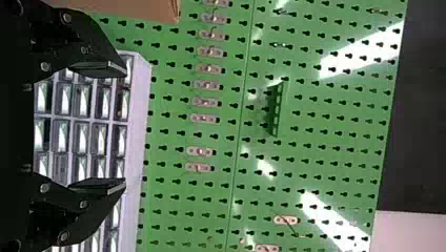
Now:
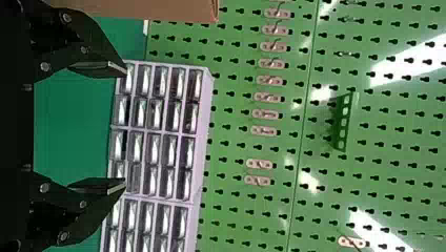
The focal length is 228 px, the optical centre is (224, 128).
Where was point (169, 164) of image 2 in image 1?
[99, 153]
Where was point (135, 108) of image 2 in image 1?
[58, 95]
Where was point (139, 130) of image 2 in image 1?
[63, 118]
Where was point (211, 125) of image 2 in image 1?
[150, 113]
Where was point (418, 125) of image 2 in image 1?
[341, 112]
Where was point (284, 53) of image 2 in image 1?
[223, 41]
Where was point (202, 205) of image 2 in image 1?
[142, 194]
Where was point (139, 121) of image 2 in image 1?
[63, 108]
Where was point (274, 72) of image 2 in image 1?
[212, 61]
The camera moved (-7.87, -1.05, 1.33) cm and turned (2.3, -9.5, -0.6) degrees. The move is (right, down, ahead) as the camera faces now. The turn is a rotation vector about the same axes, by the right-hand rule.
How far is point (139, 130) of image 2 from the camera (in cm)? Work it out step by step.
Match in image 1: (63, 118)
Lens distortion: small
Corrected for the turn = (63, 118) rotated by (-2.3, 9.5, 0.6) degrees = (114, 126)
Shift in x = 114 - 139 = -25 px
Pixels from centre = 114 - 224 = -110 px
Depth = (focal length · move right - pixels from centre · move ahead) / shift = (228 · (-7.87) - (-110) · 1.33) / (-25) = (-1794.36 - (-146.3)) / (-25) = -1648.06 / (-25) = 65.9 cm
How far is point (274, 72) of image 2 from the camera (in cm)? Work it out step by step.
Match in image 1: (212, 61)
Lens distortion: small
Corrected for the turn = (212, 61) rotated by (-2.3, 9.5, 0.6) degrees = (251, 71)
Shift in x = 251 - 274 = -23 px
Pixels from centre = 251 - 224 = 27 px
Depth = (focal length · move right - pixels from centre · move ahead) / shift = (228 · (-7.87) - 27 · 1.33) / (-23) = (-1794.36 - 35.91) / (-23) = -1830.27 / (-23) = 79.6 cm
